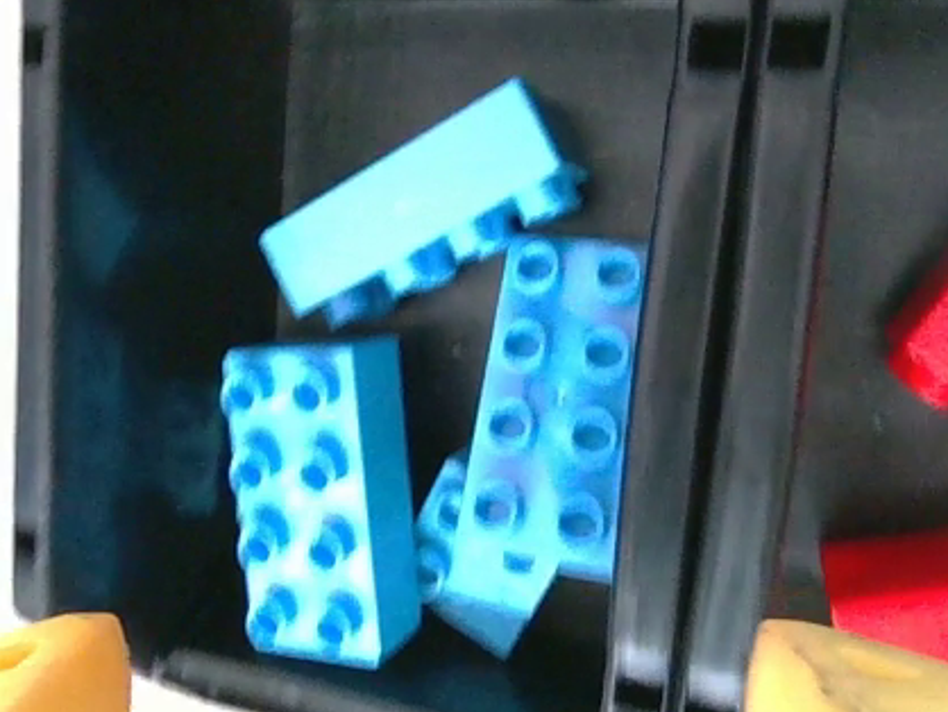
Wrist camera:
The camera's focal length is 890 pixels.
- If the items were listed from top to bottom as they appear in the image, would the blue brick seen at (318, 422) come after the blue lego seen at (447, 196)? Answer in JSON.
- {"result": "yes"}
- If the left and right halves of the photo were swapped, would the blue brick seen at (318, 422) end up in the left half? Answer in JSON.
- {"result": "no"}
